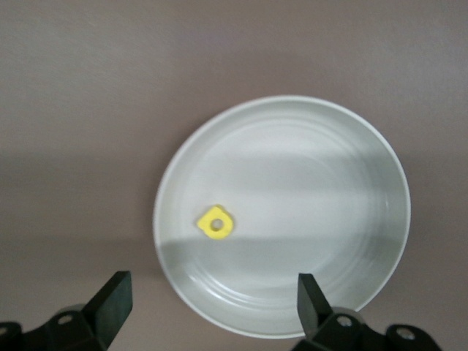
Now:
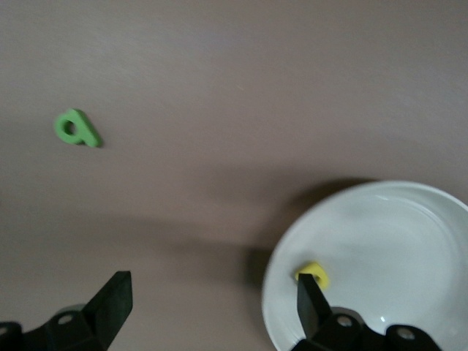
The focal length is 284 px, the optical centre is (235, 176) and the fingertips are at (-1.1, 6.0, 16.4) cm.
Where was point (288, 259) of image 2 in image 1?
[186, 207]
